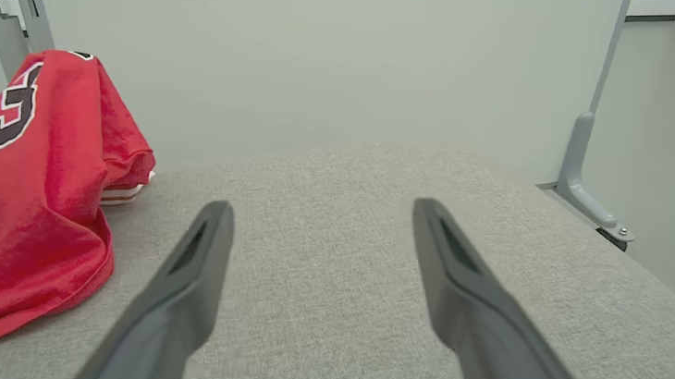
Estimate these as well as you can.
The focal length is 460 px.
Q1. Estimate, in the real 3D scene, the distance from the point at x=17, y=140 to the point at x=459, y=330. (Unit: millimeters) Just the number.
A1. 301

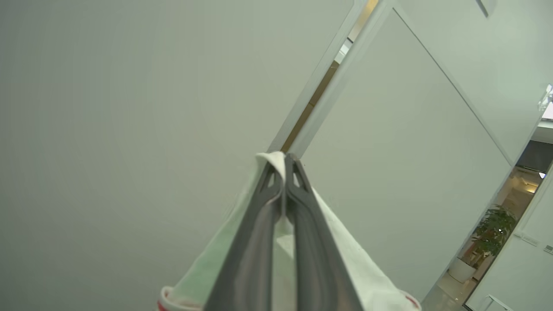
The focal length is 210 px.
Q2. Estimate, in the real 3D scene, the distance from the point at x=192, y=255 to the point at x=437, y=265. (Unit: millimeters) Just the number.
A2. 1024

